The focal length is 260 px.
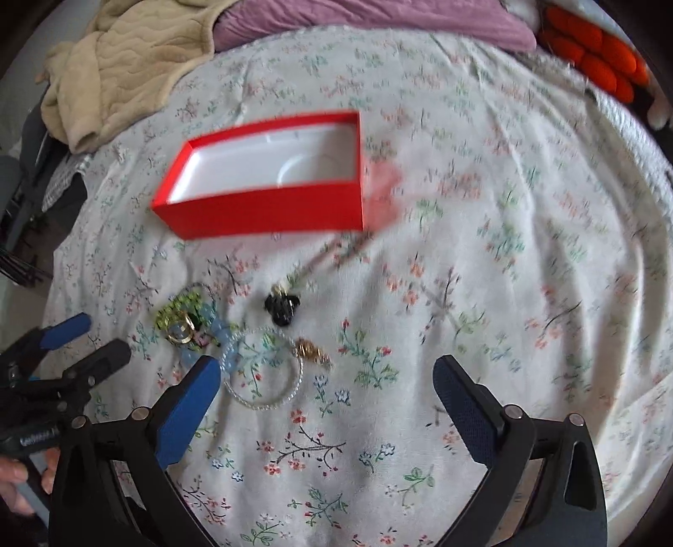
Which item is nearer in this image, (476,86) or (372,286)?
(372,286)

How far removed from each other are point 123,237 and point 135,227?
0.087 feet

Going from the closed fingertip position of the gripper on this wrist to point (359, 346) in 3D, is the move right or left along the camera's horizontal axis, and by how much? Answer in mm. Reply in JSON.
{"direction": "right", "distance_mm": 19}

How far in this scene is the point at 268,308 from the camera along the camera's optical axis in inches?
7.25

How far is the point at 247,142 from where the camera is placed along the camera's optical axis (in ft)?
0.698

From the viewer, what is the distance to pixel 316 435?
5.94 inches

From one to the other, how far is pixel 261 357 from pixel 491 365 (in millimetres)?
163

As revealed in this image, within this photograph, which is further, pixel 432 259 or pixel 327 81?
pixel 327 81

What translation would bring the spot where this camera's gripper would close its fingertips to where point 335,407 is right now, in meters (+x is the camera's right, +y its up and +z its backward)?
(0.003, -0.044, -0.028)

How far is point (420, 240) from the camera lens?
185 millimetres

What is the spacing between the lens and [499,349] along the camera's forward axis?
14.8 cm

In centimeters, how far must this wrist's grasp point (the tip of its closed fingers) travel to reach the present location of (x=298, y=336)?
5.7

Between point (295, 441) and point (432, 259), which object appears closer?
point (295, 441)

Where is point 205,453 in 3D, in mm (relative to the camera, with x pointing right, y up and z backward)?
(-94, -128, -148)

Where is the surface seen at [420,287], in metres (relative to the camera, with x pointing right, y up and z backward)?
(0.064, -0.002, -0.174)

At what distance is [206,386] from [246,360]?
9.0 centimetres

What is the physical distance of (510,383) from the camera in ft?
0.448

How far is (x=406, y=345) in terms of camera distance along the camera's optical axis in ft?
0.537

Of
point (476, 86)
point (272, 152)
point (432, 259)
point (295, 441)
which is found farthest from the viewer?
point (476, 86)

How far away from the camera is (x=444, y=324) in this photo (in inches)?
6.43

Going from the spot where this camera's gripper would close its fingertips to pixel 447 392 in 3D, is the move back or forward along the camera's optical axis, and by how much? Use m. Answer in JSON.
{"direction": "back", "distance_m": 0.039}

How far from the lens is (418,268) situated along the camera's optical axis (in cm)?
17.8

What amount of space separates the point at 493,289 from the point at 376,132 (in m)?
0.195

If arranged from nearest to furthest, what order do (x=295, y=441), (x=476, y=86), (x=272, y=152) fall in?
(x=295, y=441)
(x=272, y=152)
(x=476, y=86)

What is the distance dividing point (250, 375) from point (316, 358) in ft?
0.166

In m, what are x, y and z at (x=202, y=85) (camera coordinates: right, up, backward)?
(-0.226, 0.354, -0.317)

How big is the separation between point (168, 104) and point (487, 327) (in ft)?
1.930
